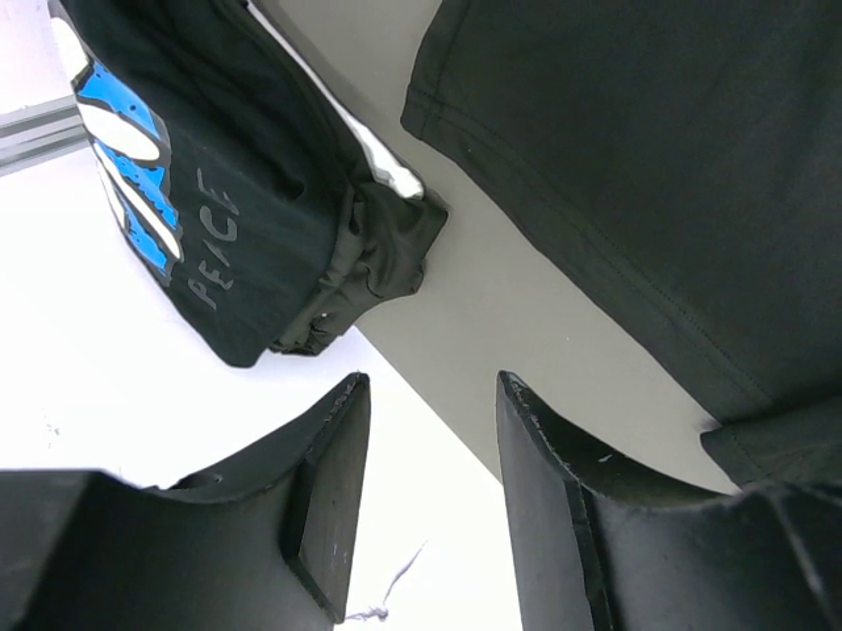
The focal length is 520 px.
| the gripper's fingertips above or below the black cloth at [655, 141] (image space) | below |
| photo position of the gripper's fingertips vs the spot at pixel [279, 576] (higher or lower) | higher |
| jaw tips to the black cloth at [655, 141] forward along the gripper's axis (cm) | 8.5 |
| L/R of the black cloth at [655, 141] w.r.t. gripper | right |
